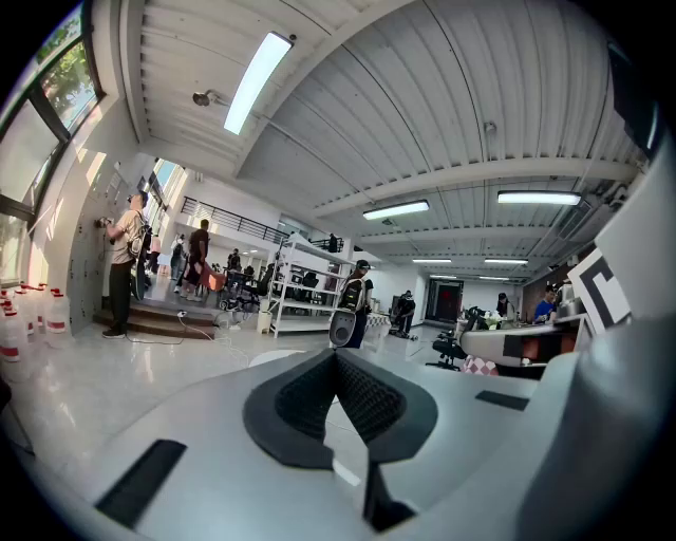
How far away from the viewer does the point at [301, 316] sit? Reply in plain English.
The range from the camera to the point at [301, 316] is 384.4 centimetres.
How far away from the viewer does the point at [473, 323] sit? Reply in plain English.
The range from the camera to the point at [473, 323] is 180.2 centimetres.
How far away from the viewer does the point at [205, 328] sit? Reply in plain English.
The range from the camera to the point at [205, 328] is 191.0 centimetres.
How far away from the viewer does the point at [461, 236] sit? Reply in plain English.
The range from the camera to the point at [461, 236] is 290.9 centimetres.
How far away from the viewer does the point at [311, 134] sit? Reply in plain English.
The range from the camera to the point at [311, 134] is 158.6 centimetres.
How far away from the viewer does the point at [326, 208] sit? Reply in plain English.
The range from the camera to the point at [326, 208] is 326.0 centimetres.
